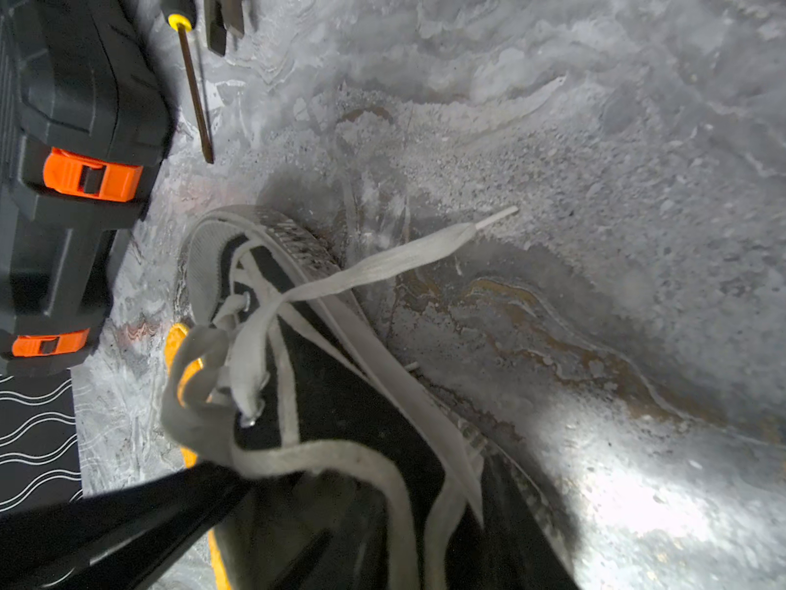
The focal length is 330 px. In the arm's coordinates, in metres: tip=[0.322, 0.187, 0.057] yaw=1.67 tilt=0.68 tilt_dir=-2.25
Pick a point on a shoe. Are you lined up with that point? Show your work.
Shoe: pixel (384, 500)
Where the gripper would land if lowered vertically: (442, 476)
Offset right in the picture ≈ -0.004 m
Offset up in the picture ≈ 0.003 m
Picture right, in the arm's axes = (cos(yaw), sin(yaw)) = (cos(1.67), sin(1.67)) = (-0.099, 0.995)
Picture up, in the arm's axes = (-sin(yaw), cos(yaw)) = (-0.995, -0.099)
Move = offset right × picture right + offset up × picture up = -0.004 × (-0.099, 0.995) + 0.003 × (-0.995, -0.099) = (-0.003, -0.004) m
Target = tip + move = (0.322, 0.187) + (-0.003, -0.004) = (0.319, 0.183) m
Distance to move = √((-0.003)² + (-0.004)²) = 0.005 m
Lined up (within 0.02 m)? 0.005 < 0.02, so yes
